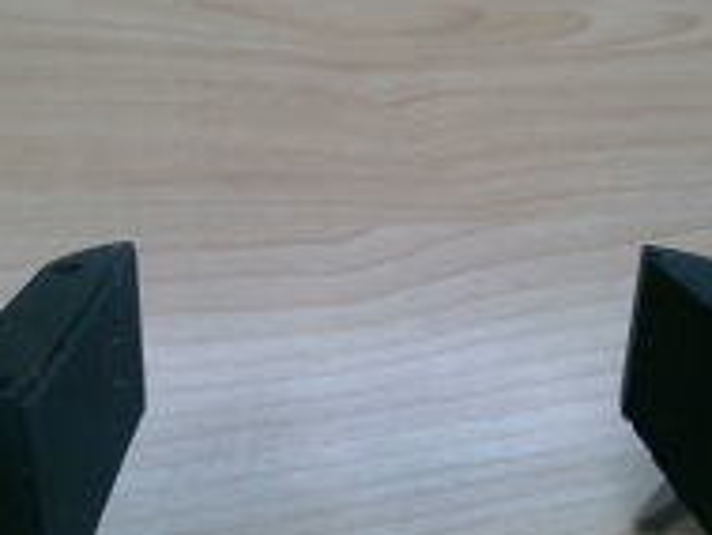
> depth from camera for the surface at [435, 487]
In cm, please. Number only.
18.0
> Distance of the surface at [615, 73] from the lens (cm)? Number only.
28.7
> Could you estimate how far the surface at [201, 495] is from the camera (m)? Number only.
0.167
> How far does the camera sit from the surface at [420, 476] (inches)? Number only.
7.1
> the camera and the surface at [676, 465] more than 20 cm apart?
nope
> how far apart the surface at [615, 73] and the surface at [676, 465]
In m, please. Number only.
0.220
